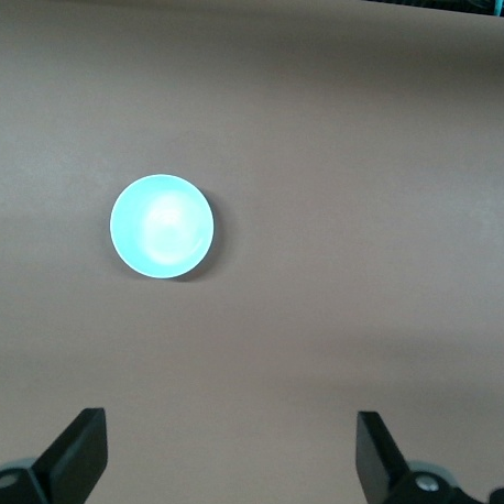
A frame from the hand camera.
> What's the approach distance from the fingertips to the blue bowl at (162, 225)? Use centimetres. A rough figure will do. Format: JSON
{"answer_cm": 38}
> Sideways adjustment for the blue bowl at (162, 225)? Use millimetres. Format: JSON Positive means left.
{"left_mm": 112}
